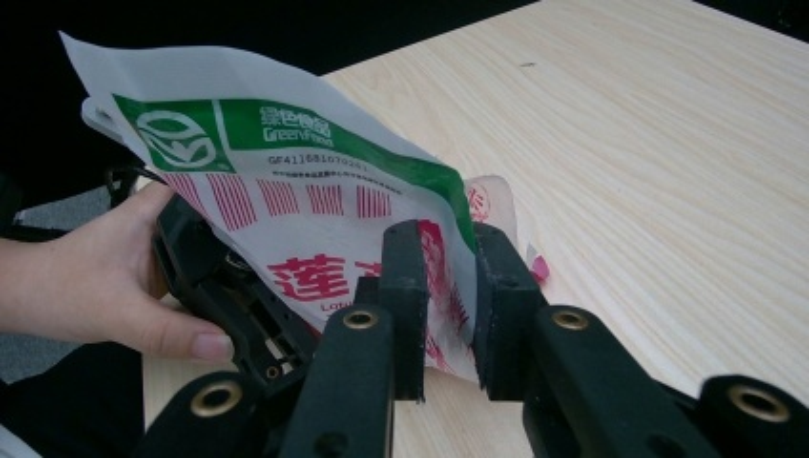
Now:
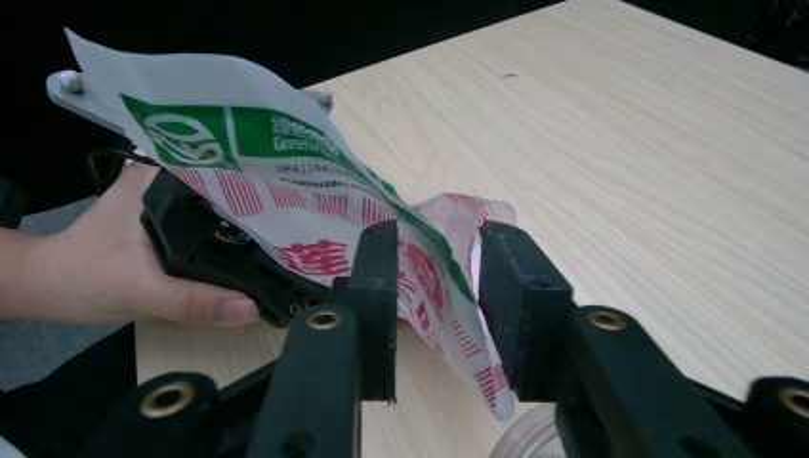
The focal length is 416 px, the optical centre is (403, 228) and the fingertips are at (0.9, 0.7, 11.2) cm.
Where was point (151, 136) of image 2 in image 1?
[144, 139]
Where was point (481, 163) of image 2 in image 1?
[498, 157]
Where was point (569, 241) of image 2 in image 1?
[591, 241]
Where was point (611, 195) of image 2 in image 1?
[637, 193]
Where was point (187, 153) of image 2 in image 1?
[179, 154]
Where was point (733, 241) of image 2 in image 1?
[770, 243]
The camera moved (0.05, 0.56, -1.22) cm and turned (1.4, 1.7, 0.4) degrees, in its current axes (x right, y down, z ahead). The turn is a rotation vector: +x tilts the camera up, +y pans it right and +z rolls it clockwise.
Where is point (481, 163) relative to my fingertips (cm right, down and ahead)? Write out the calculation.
Same point in image 1: (498, 157)
Lens distortion: small
Without the rotation = (498, 157) rotated by (-1.4, -1.7, -0.4) degrees = (484, 167)
Shift in y = 167 − 163 = 4 px, too small to triangulate
Depth by eye ≈ 34.2 cm
Right of the camera = (x − centre x) × depth ÷ focal length = (481 − 403) × 34.2 ÷ 416 = 6.4 cm
Down from the camera = (y − centre y) × depth ÷ focal length = (163 − 228) × 34.2 ÷ 416 = -5.3 cm
From the fingertips = (right, down, depth) − fingertips = (6.4, -5.3, 34.2) − (0.9, 0.7, 11.2) = (5.5, -6.0, 23.0) cm
Between the fingers? no
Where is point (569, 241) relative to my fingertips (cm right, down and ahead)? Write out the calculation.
Same point in image 1: (591, 241)
Lens distortion: small
Without the rotation = (591, 241) rotated by (-1.4, -1.7, -0.4) degrees = (577, 250)
Shift in y = 250 − 241 = 9 px, too small to triangulate
Depth by eye ≈ 28.3 cm
Right of the camera = (x − centre x) × depth ÷ focal length = (569 − 403) × 28.3 ÷ 416 = 11.3 cm
Down from the camera = (y − centre y) × depth ÷ focal length = (241 − 228) × 28.3 ÷ 416 = 0.9 cm
From the fingertips = (right, down, depth) − fingertips = (11.3, 0.9, 28.3) − (0.9, 0.7, 11.2) = (10.4, 0.2, 17.1) cm
Between the fingers? no
